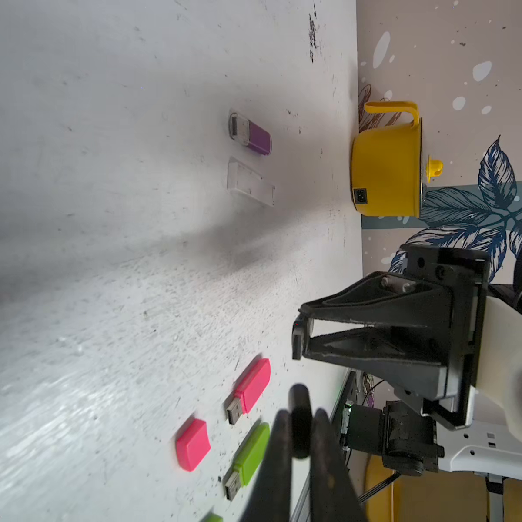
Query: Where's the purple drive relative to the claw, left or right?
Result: left
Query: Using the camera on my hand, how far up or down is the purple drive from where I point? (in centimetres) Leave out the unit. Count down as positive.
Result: -6.7
